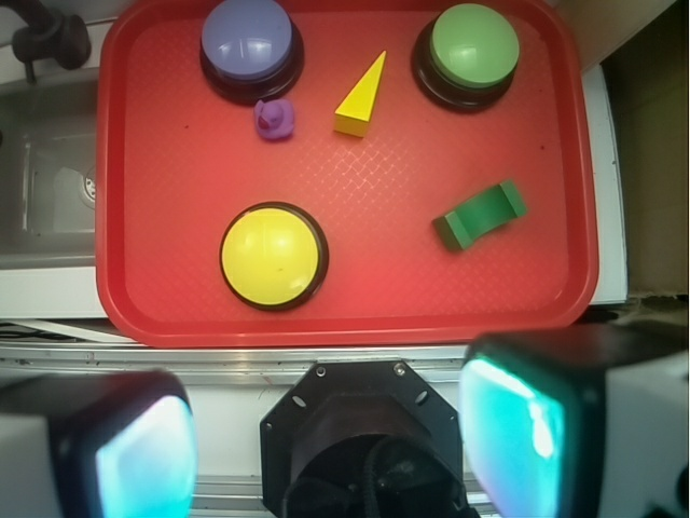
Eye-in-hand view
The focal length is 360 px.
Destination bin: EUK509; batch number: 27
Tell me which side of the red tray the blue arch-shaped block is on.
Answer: The arch-shaped block is green, not blue, and it is on the right side of the tray.
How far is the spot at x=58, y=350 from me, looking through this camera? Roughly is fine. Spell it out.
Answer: Twenty-nine centimetres
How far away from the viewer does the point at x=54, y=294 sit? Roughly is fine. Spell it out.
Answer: Twenty-nine centimetres
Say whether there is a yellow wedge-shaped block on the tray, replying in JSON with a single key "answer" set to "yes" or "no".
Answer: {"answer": "yes"}
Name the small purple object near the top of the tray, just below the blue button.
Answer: A small purple rubber duck-like toy
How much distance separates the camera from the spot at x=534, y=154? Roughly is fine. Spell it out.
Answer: Thirty centimetres
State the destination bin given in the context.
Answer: EUK509
